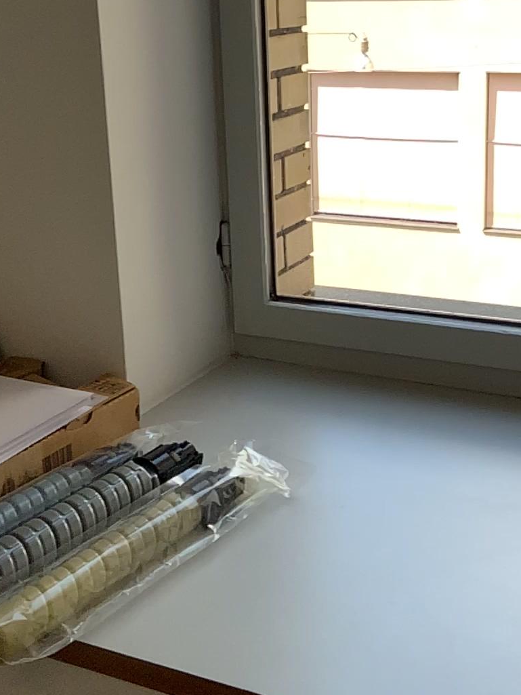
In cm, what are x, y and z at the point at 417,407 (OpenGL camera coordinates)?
(23, -9, -160)

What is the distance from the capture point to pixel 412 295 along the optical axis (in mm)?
2081

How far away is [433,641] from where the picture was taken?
1055 mm

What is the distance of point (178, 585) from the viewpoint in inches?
46.0

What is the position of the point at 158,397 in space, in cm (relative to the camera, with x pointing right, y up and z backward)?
(-15, -7, -165)

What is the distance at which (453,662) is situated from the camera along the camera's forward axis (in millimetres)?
1026

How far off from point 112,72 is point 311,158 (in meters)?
0.66

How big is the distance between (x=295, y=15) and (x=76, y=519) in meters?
1.02

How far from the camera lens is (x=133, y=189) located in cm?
154

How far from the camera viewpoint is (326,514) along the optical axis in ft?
4.26

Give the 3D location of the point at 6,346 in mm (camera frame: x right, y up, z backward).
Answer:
(-380, 2, -1646)

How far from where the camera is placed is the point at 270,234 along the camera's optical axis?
1791 mm

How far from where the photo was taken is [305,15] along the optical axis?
9.53 feet

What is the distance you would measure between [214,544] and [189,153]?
26.0 inches

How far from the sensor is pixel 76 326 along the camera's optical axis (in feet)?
5.18
